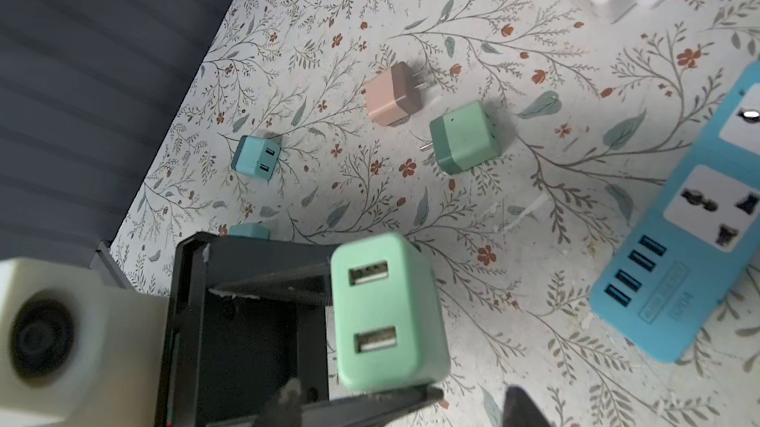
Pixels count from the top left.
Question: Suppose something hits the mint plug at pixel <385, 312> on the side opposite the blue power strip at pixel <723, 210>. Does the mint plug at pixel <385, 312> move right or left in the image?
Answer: right

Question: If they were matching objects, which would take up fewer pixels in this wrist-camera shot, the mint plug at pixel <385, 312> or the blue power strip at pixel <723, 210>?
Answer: the blue power strip

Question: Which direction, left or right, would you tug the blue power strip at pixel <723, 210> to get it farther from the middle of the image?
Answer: right

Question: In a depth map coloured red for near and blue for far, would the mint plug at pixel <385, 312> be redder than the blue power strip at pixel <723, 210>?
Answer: yes

